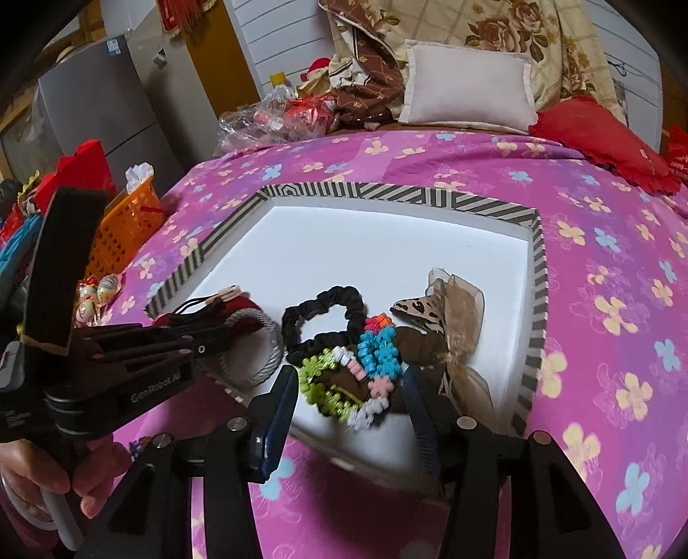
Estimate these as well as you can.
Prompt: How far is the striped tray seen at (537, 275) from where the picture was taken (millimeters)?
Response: 151 millimeters.

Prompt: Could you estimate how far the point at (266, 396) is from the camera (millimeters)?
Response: 92 millimeters.

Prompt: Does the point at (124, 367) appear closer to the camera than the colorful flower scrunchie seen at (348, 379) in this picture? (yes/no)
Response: Yes.

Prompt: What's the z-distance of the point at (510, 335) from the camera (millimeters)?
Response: 157 millimeters.

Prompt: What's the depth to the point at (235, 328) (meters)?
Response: 0.204 meters.

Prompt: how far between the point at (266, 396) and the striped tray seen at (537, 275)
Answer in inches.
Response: 7.2 inches.

